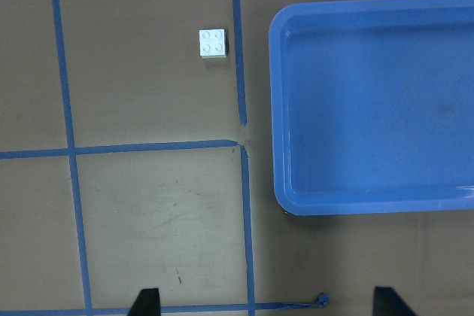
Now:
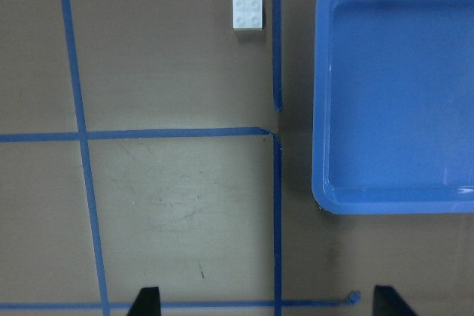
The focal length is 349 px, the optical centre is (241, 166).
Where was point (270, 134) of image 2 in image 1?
[238, 145]
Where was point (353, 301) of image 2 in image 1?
[322, 302]
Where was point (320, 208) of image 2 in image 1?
[285, 212]
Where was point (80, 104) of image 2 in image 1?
[69, 124]
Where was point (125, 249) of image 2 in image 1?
[108, 256]
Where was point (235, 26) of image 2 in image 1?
[202, 54]
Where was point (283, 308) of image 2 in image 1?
[256, 311]
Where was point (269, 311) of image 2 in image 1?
[244, 314]
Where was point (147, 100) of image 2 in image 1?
[129, 118]
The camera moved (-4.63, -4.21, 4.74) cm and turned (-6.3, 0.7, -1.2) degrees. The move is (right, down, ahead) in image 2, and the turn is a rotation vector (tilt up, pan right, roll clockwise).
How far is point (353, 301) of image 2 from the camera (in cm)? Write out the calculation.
Match in image 1: (322, 302)
Lens distortion: small
Corrected for the turn = (322, 302) rotated by (6.3, -0.7, 1.2) degrees = (312, 261)
Shift in x = 312 − 353 = -41 px
Pixels from centre = 312 − 241 = 71 px
Depth = (focal length × move right − pixels from centre × move ahead) ÷ shift = (349 × (-4.63) − 71 × 4.74) ÷ (-41) = (-1615.87 − 336.54) ÷ (-41) = -1952.41 ÷ (-41) = 47.6 cm
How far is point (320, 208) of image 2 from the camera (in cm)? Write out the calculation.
Match in image 1: (285, 212)
Lens distortion: small
Corrected for the turn = (285, 212) rotated by (6.3, -0.7, 1.2) degrees = (280, 174)
Shift in x = 280 − 320 = -40 px
Pixels from centre = 280 − 241 = 39 px
Depth = (focal length × move right − pixels from centre × move ahead) ÷ shift = (349 × (-4.63) − 39 × 4.74) ÷ (-40) = (-1615.87 − 184.86) ÷ (-40) = -1800.73 ÷ (-40) = 45.0 cm
